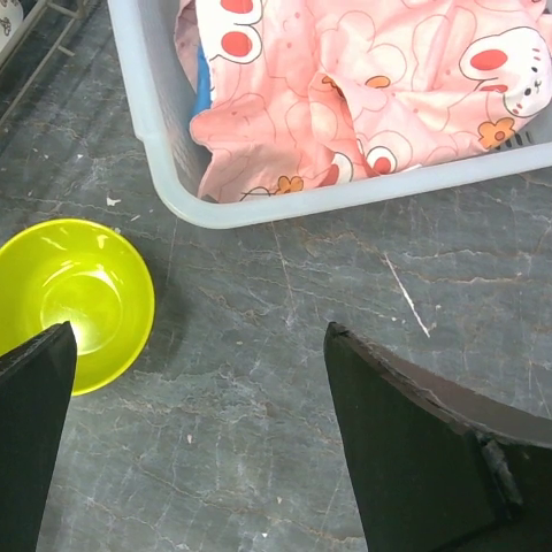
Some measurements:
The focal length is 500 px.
Tell me: right or left, which direction moves the gripper away from the thin white scratch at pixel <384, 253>?
(A) right
(B) left
=> B
Would the lime-green bowl at pixel <66, 273> need to move right or left in this photo to end up aligned with the gripper?
(A) right
(B) left
=> A
Would the fingertips overshoot the level of the thin white scratch were the gripper moved 85 millimetres forward along its axis?
(A) Yes
(B) No
=> B
